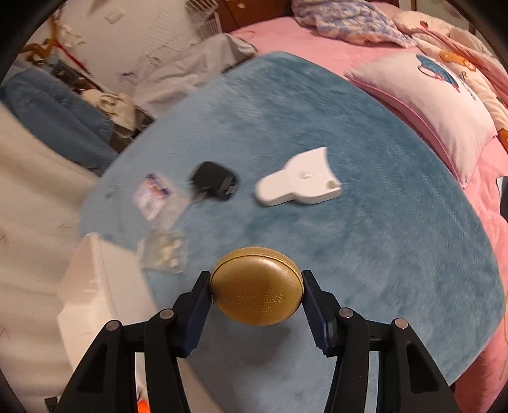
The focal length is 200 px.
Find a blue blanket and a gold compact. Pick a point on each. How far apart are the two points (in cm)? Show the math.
Blue blanket: at (401, 246), depth ≈ 15.5 cm
Gold compact: at (256, 286), depth ≈ 9.9 cm
Offset in the image plane ≈ 14.2 cm
Depth offset = 15.5 − 9.9 = 5.6 cm
Total distance = √(offset in the image plane² + depth offset²) = √(14.2² + 5.6²) = 15.3 cm
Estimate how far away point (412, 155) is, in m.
0.17
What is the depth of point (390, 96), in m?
0.28
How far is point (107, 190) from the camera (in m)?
0.34
